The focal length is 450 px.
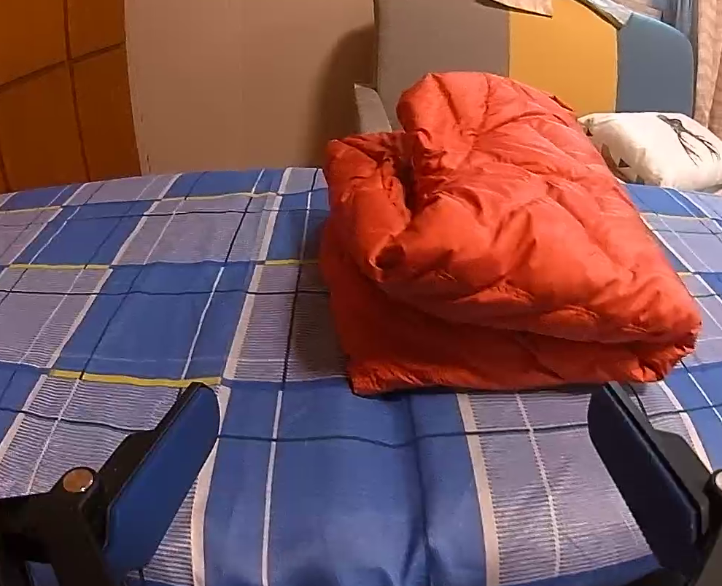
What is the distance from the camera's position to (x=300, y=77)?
4.767 feet

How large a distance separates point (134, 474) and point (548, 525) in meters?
0.239

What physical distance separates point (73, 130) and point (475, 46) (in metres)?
1.239

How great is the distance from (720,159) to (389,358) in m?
1.231

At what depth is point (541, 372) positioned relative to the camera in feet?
0.965

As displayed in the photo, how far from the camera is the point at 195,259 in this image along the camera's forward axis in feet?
1.465

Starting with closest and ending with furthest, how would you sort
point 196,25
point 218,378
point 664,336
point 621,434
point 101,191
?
point 621,434
point 664,336
point 218,378
point 101,191
point 196,25

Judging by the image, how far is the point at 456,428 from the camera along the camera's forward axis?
0.934 ft

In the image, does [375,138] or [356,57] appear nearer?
[375,138]

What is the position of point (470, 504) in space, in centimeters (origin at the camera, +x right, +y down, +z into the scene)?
(6.2, 12.6, 23.9)

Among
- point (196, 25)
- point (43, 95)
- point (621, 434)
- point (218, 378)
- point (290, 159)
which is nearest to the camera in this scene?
point (621, 434)

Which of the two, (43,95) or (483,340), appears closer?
(483,340)

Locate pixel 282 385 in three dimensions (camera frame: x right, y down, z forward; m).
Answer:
(-0.057, 0.066, 0.316)

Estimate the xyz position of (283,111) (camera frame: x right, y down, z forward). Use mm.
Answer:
(-292, -653, 1529)

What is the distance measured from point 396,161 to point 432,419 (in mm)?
201

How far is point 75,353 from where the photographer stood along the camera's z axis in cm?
33.2

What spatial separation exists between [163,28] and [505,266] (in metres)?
1.643

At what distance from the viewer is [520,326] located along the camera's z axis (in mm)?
260

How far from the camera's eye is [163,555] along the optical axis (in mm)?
206

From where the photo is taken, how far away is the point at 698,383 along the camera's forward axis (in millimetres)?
305

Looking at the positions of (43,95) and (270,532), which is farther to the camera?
(43,95)

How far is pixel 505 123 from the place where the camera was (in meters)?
0.360

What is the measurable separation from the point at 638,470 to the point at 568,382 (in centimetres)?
23.7
